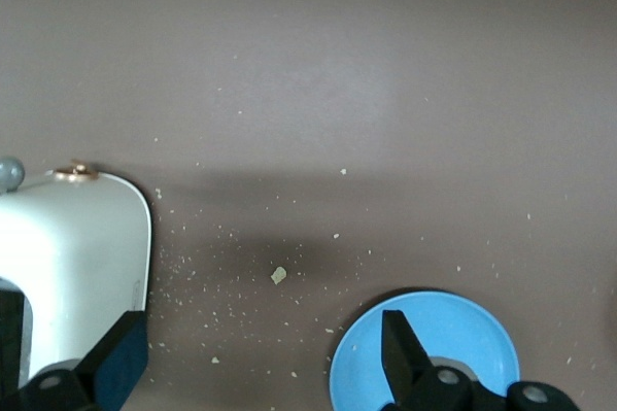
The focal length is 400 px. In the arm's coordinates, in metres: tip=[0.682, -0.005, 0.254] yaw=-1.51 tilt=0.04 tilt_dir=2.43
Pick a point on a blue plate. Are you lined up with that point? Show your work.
Blue plate: pixel (453, 328)
Spot straight below the gripper: (288, 197)
Gap right in the picture ≈ 0.176 m
Gap up in the picture ≈ -0.142 m
Picture right, in the arm's axes = (cos(yaw), sin(yaw)) = (cos(-1.51), sin(-1.51)) = (0.061, -0.998)
Picture up, in the arm's axes = (-sin(yaw), cos(yaw)) = (0.998, 0.061)
Move = gap right * picture right + gap up * picture up = 0.176 * (0.061, -0.998) + (-0.142) * (0.998, 0.061) = (-0.131, -0.184) m
New position = tip + move = (0.682, -0.005) + (-0.131, -0.184) = (0.551, -0.189) m
Distance to move = sqrt((-0.131)^2 + (-0.184)^2) = 0.226 m
Lined up (within 0.02 m)? 0.226 >= 0.02, so no
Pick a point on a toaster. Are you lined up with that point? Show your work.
Toaster: pixel (55, 243)
Spot straight below the gripper: (288, 197)
Gap right in the picture ≈ -0.155 m
Gap up in the picture ≈ -0.001 m
Picture right, in the arm's axes = (cos(yaw), sin(yaw)) = (cos(-1.51), sin(-1.51)) = (0.061, -0.998)
Picture up, in the arm's axes = (-sin(yaw), cos(yaw)) = (0.998, 0.061)
Move = gap right * picture right + gap up * picture up = -0.155 * (0.061, -0.998) + (-0.001) * (0.998, 0.061) = (-0.010, 0.155) m
New position = tip + move = (0.682, -0.005) + (-0.010, 0.155) = (0.672, 0.150) m
Distance to move = sqrt((-0.010)^2 + 0.155^2) = 0.155 m
Lined up (within 0.02 m)? 0.155 >= 0.02, so no
